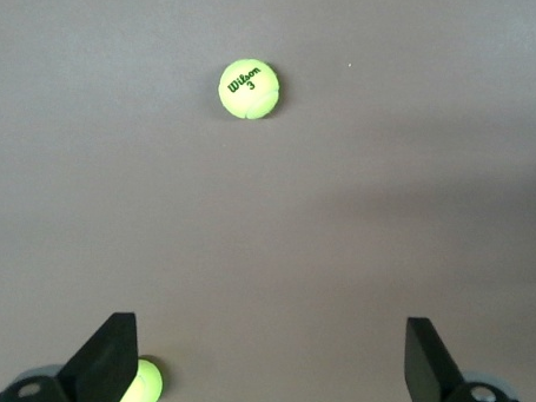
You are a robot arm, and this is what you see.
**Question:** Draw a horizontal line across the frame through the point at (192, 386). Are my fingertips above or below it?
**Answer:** The fingertips appear above the point at (192, 386) in the frame.

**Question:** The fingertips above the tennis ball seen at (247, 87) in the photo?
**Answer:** No.

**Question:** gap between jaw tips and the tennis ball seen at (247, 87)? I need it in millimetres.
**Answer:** 370 mm, roughly.

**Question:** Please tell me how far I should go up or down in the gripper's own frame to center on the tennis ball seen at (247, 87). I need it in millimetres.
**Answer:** Move 122 mm up.

